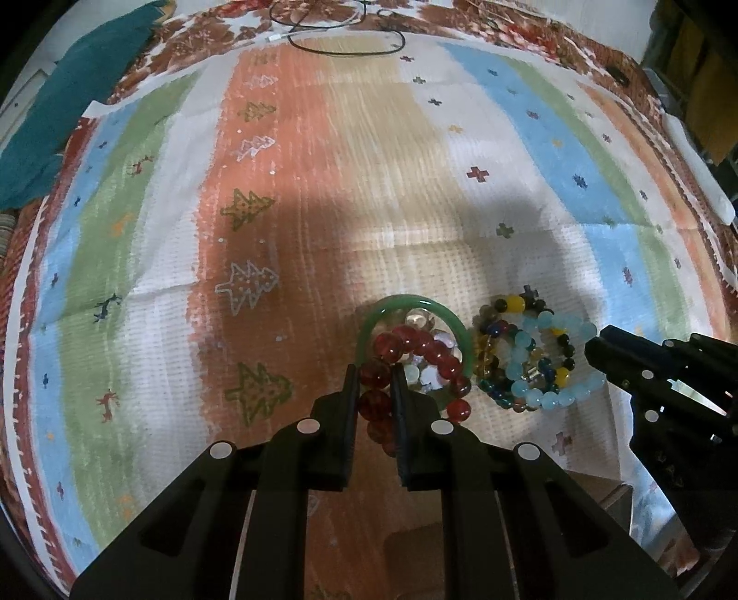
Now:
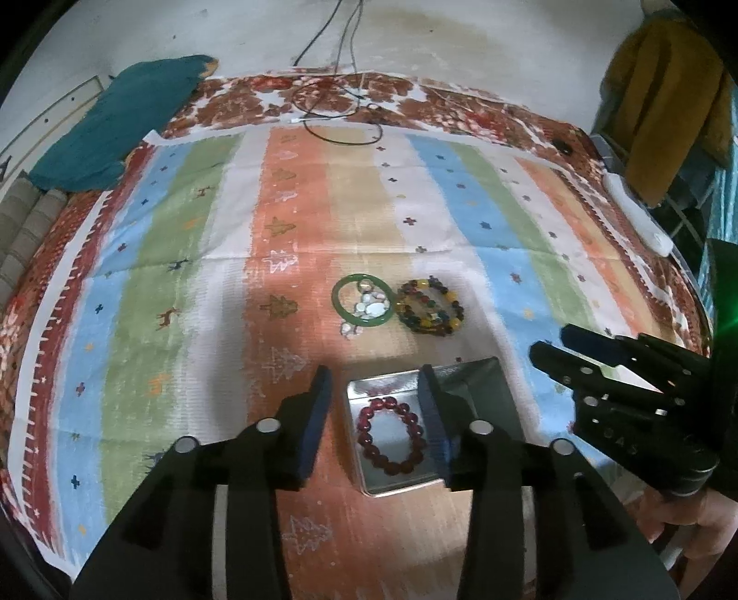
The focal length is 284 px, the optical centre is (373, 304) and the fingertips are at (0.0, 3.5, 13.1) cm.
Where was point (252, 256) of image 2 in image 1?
[200, 280]
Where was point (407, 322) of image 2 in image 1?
[492, 392]
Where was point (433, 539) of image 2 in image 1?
out of view
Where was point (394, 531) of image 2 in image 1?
out of view
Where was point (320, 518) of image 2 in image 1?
out of view
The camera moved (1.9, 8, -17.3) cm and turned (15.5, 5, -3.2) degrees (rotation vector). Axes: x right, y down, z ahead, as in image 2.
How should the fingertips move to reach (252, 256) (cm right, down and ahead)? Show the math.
Match in image 1: (200, 280)
Lens distortion: noticeable, but triangulation still works here
Without the rotation = (200, 280) rotated by (-15.5, -5, 3.2) degrees = (162, 347)
Parallax in y = 347 - 256 = 91 px
Pixels from centre = 347 - 304 = 43 px
Depth = (focal length × move down - pixels from centre × move ahead) / parallax = (284 × 8 - 43 × (-17.3)) / 91 = (2272 - (-743.9)) / 91 = 3015.9 / 91 = 33.1 cm
Right of the camera ≈ -15.3 cm
Down from the camera ≈ -6.0 cm
Offset = (right, down, depth) - fingertips = (-15.3, -6.0, 33.1) - (0.0, 3.5, 13.1) = (-15.3, -9.5, 20.0) cm
Between the fingers? no
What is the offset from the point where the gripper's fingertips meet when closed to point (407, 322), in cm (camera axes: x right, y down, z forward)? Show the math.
Match in image 1: (492, 392)
Lens distortion: noticeable, but triangulation still works here
Without the rotation = (492, 392) rotated by (-15.5, -5, 3.2) degrees = (470, 488)
Parallax in y = 488 - 322 = 166 px
Pixels from centre = 488 - 304 = 184 px
Depth = (focal length × move down - pixels from centre × move ahead) / parallax = (284 × 8 - 184 × (-17.3)) / 166 = (2272 - (-3183.2)) / 166 = 5455.2 / 166 = 32.9 cm
Right of the camera = (x - centre x) × depth / focal length = (407 - 373) × 32.9 / 284 = 3.9 cm
Down from the camera = (y - centre y) × depth / focal length = (322 - 304) × 32.9 / 284 = 2.1 cm
Offset = (right, down, depth) - fingertips = (3.9, 2.1, 32.9) - (0.0, 3.5, 13.1) = (3.9, -1.4, 19.8) cm
Between the fingers? no
